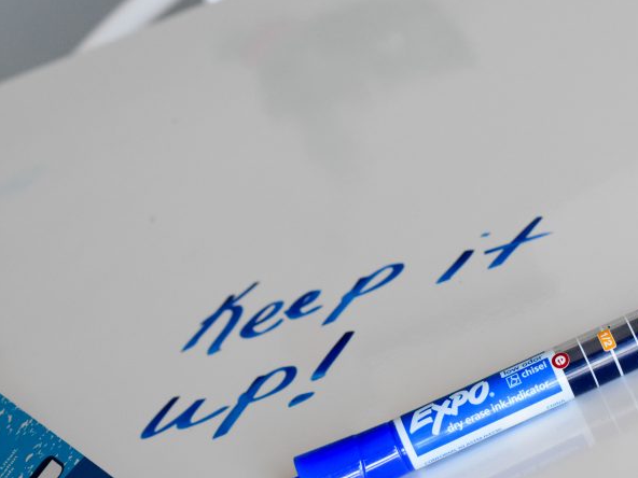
the marker label measured length	1.8 inches
